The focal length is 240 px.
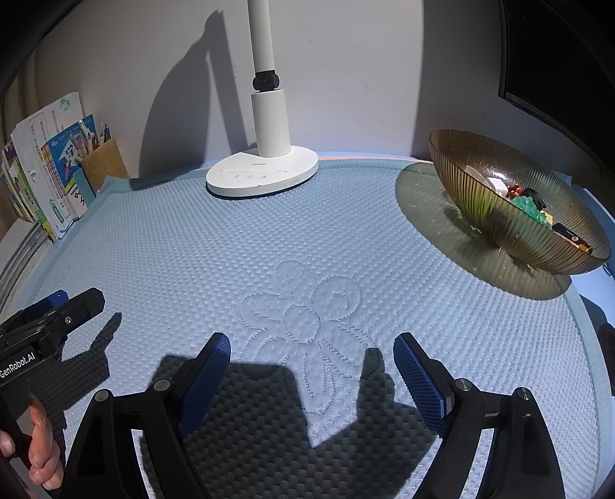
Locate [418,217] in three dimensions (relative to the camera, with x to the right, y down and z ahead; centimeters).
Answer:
(11.2, -5.5, 22.3)

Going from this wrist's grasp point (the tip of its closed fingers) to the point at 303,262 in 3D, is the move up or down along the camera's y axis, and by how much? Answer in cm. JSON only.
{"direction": "up", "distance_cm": 4.2}

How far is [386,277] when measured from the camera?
172 millimetres

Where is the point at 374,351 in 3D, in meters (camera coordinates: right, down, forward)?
(0.040, 0.050, 0.134)

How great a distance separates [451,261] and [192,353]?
0.215 metres

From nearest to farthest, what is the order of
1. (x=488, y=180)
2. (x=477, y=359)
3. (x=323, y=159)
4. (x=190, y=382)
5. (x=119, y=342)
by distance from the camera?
(x=190, y=382), (x=477, y=359), (x=119, y=342), (x=488, y=180), (x=323, y=159)

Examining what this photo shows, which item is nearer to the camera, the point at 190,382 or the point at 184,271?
the point at 190,382

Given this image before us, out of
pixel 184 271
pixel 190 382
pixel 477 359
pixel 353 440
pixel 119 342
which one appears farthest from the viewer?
pixel 184 271

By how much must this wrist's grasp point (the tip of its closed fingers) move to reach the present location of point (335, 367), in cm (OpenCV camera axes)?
(1.4, 2.0, 0.1)

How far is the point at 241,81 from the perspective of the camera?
0.930ft

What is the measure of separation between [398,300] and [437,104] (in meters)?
0.352

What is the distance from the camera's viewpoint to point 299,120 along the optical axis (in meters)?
0.334

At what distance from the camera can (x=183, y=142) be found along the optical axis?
1.199 ft

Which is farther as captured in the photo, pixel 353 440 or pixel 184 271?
pixel 184 271

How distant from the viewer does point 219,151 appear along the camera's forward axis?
15.03 inches

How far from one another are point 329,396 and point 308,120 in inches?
15.06

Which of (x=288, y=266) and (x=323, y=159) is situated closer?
(x=288, y=266)

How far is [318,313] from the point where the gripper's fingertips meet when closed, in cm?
2.8

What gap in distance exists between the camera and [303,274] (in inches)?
7.05

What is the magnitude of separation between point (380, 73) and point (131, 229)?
1.397ft

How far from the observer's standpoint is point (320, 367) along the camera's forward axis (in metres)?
0.130

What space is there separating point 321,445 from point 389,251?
0.154 m

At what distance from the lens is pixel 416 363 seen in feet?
0.266

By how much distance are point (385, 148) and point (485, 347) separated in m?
0.352

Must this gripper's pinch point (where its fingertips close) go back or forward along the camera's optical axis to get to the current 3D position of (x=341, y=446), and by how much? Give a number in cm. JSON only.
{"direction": "back", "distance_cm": 3.2}

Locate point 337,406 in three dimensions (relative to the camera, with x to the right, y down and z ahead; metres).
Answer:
(0.015, 0.075, 0.114)

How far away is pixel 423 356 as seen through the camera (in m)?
0.083
